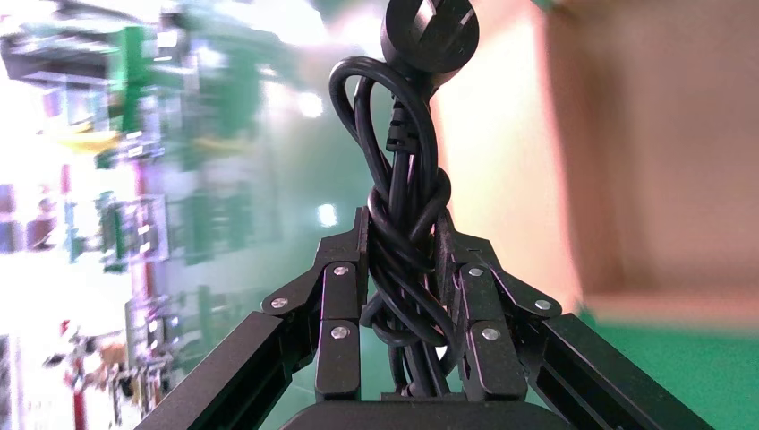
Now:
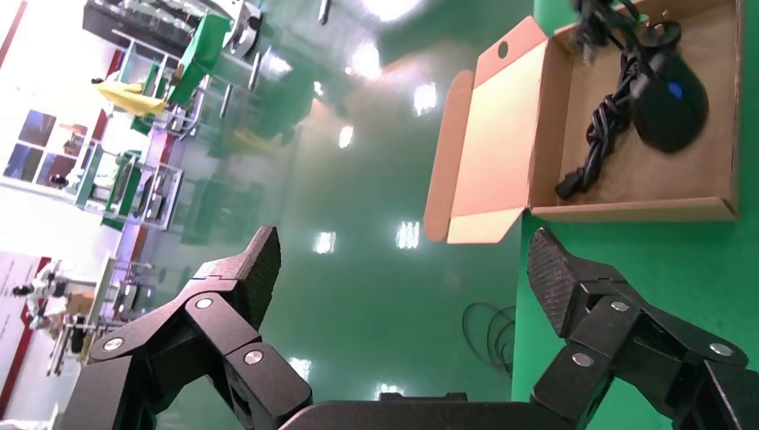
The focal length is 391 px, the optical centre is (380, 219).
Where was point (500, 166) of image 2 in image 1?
[515, 220]
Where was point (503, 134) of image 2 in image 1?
[506, 169]
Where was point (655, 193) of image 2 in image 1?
out of view
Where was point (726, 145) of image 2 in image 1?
out of view
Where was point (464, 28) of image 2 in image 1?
out of view
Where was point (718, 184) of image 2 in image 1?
out of view
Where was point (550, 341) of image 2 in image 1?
out of view
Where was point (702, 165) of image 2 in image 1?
out of view
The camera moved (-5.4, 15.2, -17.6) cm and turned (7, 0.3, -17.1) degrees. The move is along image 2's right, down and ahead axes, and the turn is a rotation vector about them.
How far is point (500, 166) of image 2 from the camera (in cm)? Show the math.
In image 1: (515, 220)
Lens distortion: small
Corrected for the turn = (515, 220) rotated by (-7, -0.3, 17.1) degrees = (501, 307)
Shift in y = 307 - 166 = 141 px
Pixels from centre = 307 - 219 = 88 px
Depth = (focal length * move down - pixels from centre * move ahead) / shift = (391 * 15.2 - 88 * (-17.6)) / 141 = (5943.2 - (-1548.8)) / 141 = 7492 / 141 = 53.1 cm
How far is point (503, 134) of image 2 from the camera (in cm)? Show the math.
In image 1: (506, 169)
Lens distortion: small
Corrected for the turn = (506, 169) rotated by (-7, -0.3, 17.1) degrees = (506, 255)
Shift in y = 255 - 134 = 121 px
Pixels from centre = 255 - 219 = 36 px
Depth = (focal length * move down - pixels from centre * move ahead) / shift = (391 * 15.2 - 36 * (-17.6)) / 121 = (5943.2 - (-633.6)) / 121 = 6576.8 / 121 = 54.4 cm
